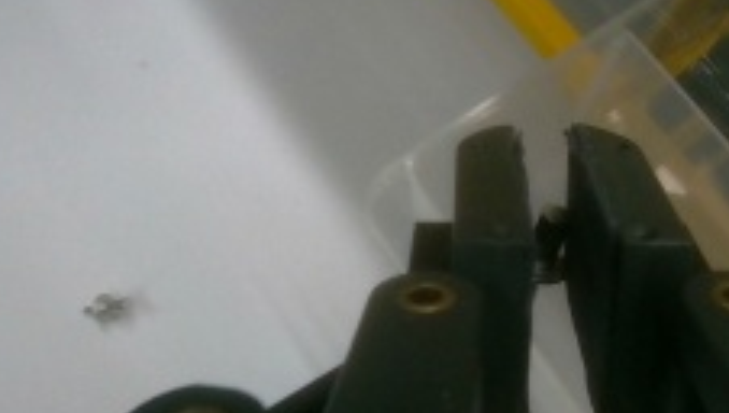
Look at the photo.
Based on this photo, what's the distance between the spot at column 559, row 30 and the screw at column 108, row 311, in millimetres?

About 185 millimetres, straight-line.

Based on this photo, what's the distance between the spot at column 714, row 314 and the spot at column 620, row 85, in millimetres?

About 130 millimetres, straight-line.

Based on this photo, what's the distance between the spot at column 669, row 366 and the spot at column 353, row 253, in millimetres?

About 183 millimetres, straight-line.

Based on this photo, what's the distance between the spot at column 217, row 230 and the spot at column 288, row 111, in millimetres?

About 51 millimetres, straight-line.

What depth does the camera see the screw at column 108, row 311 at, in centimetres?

25.1 centimetres from the camera.

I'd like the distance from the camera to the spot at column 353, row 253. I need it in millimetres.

Its depth is about 254 millimetres.

